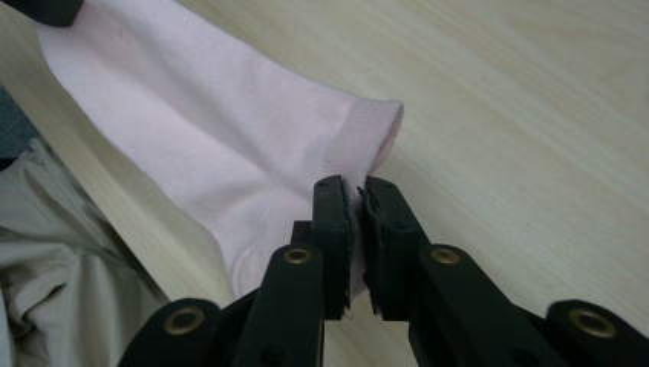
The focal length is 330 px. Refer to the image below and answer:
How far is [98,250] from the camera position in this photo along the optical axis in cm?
24.4

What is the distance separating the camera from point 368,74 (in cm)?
19.0

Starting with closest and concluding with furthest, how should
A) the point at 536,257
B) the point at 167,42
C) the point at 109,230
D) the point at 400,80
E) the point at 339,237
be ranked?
the point at 339,237, the point at 167,42, the point at 536,257, the point at 400,80, the point at 109,230

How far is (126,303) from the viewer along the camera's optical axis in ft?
0.699

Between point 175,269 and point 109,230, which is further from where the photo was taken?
point 109,230

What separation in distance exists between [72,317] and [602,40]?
34.2cm

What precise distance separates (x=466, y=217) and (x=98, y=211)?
261mm

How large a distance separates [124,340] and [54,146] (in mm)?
125

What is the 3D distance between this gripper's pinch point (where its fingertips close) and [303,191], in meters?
0.016

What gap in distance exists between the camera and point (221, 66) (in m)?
0.122

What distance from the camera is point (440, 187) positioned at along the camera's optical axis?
167mm

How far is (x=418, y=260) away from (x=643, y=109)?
0.595ft

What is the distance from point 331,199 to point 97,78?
0.402ft

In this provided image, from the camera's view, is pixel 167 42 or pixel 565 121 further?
pixel 565 121

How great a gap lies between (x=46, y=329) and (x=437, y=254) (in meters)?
0.263

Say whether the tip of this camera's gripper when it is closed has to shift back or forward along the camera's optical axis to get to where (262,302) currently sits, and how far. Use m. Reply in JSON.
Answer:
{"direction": "back", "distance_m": 0.055}

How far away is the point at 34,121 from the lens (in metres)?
0.203

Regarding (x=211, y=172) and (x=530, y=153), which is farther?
(x=530, y=153)

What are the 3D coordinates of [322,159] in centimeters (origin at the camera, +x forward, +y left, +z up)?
(11.3, 0.1, 0.8)

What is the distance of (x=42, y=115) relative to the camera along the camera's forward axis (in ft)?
0.670

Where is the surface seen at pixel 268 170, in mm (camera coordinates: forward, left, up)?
(123, 20, 5)

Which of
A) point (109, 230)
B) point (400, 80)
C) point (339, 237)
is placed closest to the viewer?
point (339, 237)

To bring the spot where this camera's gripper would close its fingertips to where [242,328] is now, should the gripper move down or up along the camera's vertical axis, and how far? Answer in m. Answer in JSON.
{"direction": "down", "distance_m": 0.021}

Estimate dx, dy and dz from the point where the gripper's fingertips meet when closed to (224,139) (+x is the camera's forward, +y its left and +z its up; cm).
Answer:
(1.6, 4.7, 2.3)

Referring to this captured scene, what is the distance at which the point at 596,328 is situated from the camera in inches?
2.12

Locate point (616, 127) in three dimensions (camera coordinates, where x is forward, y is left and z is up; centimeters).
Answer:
(16.7, -14.8, 2.8)

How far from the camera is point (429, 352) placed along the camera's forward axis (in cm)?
6.6
